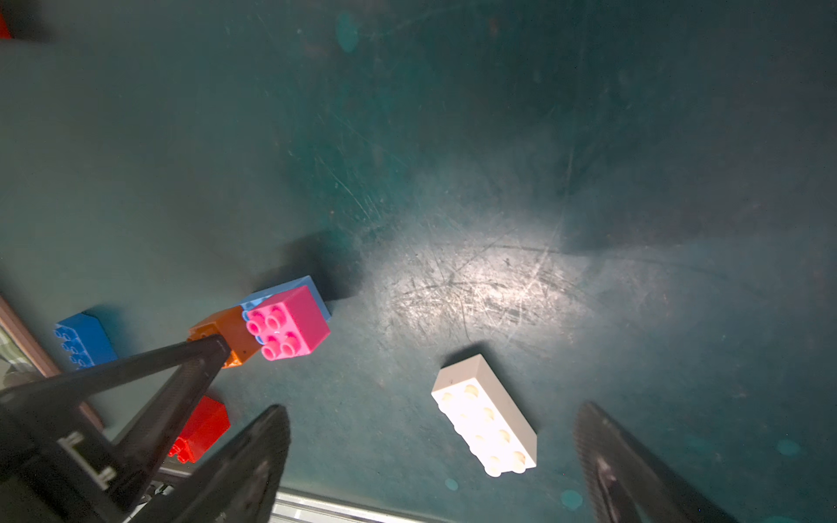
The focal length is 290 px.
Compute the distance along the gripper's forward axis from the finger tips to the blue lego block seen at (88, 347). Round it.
18 centimetres.
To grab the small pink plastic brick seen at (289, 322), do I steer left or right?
Left.
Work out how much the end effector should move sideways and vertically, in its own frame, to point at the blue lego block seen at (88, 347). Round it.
Left: 37 centimetres; down: 14 centimetres.
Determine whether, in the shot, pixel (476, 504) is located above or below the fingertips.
Below.
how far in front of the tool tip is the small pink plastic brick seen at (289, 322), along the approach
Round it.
7 centimetres.
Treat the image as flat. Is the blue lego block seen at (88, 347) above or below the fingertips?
Above.
